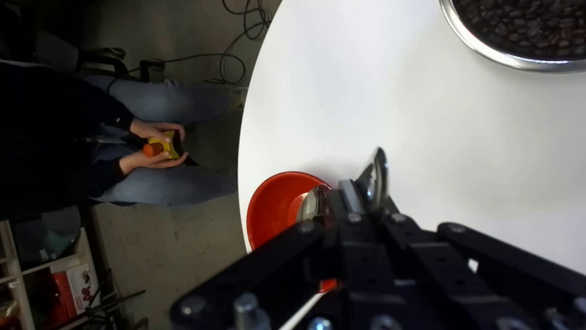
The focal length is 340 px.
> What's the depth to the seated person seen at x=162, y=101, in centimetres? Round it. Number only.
96
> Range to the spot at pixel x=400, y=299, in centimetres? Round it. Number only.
8
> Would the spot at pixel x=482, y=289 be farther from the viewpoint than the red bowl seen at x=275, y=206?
No.
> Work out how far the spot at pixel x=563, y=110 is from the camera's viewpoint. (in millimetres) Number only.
336
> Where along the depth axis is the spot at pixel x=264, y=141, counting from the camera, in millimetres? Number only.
522
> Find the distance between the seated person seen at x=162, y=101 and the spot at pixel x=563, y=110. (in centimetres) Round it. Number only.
91
